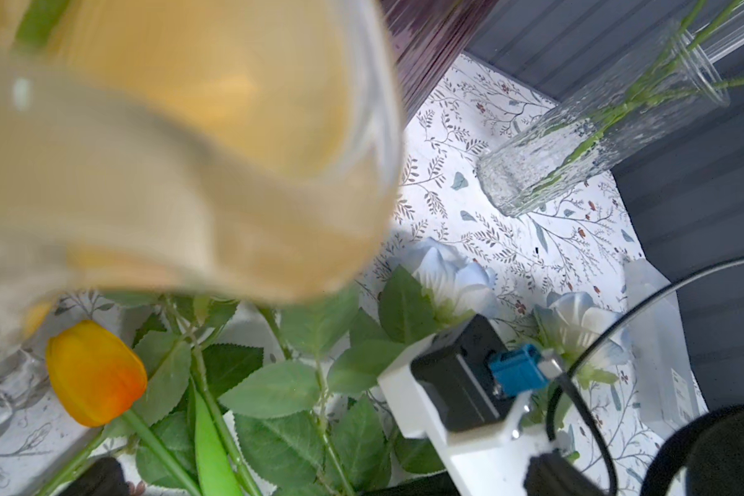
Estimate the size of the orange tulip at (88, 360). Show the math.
True size ~ 4.1 cm
Edge pixels: (69, 328), (120, 414)
Size in the image = sqrt((120 - 69)**2 + (414 - 328)**2) = 100 px
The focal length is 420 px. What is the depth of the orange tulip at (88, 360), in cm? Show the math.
Distance = focal length * true size / size in the image = 420 * 4.1 / 100 = 17.2 cm
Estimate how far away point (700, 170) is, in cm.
61.8
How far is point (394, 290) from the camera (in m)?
0.319
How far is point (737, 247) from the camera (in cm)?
57.0
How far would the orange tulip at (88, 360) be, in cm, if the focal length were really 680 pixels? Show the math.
Distance = focal length * true size / size in the image = 680 * 4.1 / 100 = 27.9 cm
